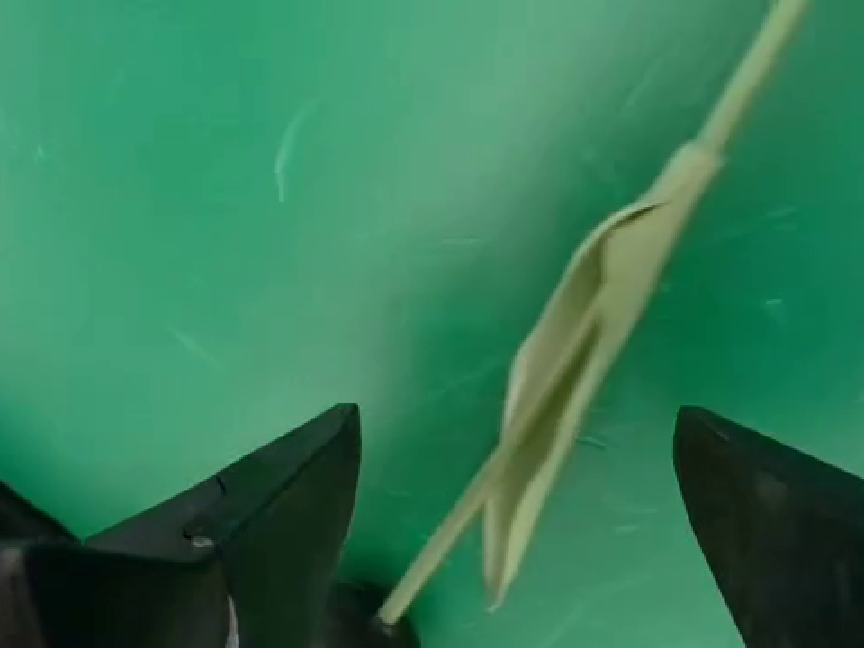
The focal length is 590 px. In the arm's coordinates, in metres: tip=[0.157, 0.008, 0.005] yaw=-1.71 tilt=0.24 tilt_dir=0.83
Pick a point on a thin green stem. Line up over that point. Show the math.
Thin green stem: at (585, 342)
Where the gripper would land: (509, 400)
Error right in the image ≈ 0.015 m
Error up in the image ≈ 0.014 m
Image right, in the arm's axes = (cos(yaw), sin(yaw)) = (cos(-1.71), sin(-1.71)) = (-0.139, -0.990)
Image up, in the arm's axes = (-sin(yaw), cos(yaw)) = (0.990, -0.139)
Move = error right × image right + error up × image up = 0.015 × (-0.139, -0.990) + 0.014 × (0.990, -0.139) = (0.012, -0.017) m
Goal = tip + move = (0.157, 0.008) + (0.012, -0.017) = (0.169, -0.009) m
Length of the move = √(0.012² + (-0.017)²) = 0.021 m
Lined up already (within 0.02 m)? 0.021 ≥ 0.02, so no
